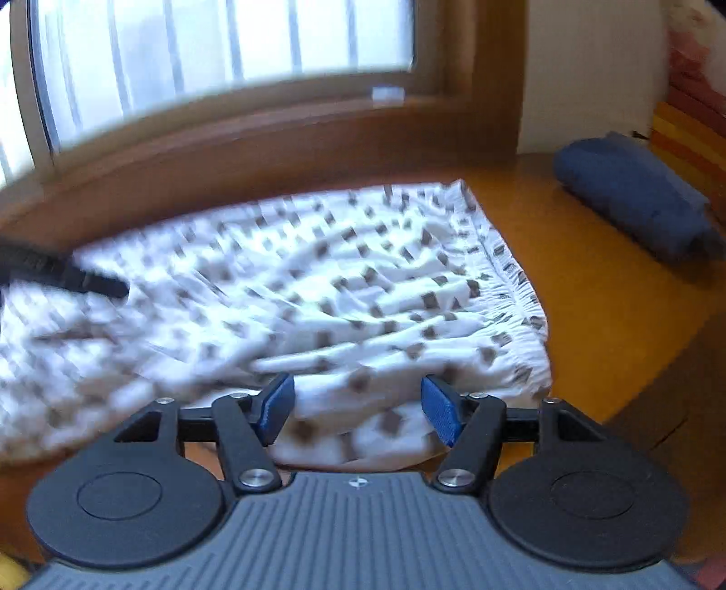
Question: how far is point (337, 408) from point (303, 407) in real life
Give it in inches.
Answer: About 0.6 in, straight-line.

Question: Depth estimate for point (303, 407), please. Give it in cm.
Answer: Looks like 15.0 cm.

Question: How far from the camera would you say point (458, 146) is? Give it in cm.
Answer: Somewhere near 46.7 cm.

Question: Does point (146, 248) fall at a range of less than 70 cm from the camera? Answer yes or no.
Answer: yes

